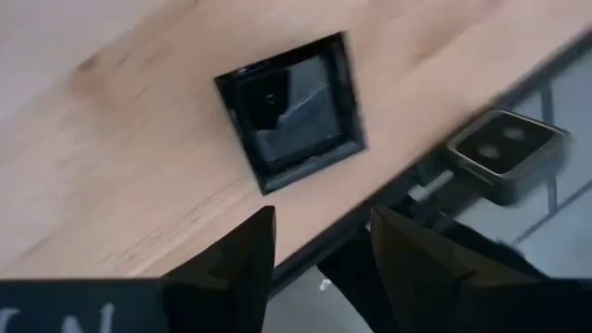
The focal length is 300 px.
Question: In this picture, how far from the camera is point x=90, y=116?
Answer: about 12.2 cm

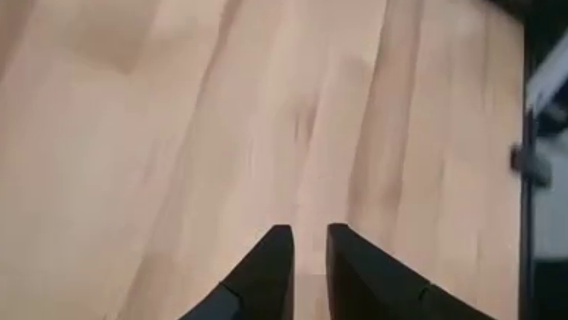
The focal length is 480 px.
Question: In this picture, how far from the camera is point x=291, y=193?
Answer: about 34.0 cm

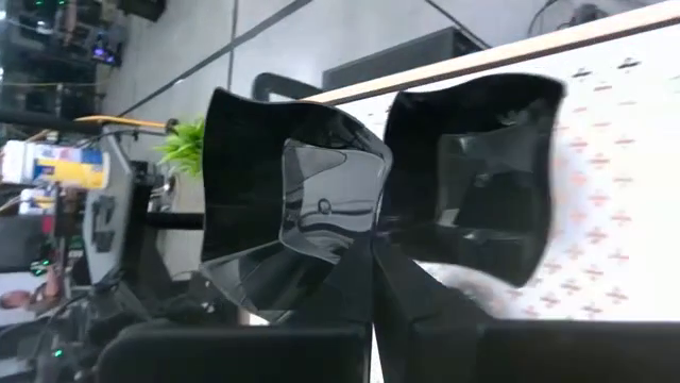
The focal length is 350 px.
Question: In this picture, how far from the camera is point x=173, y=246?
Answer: about 316.4 cm

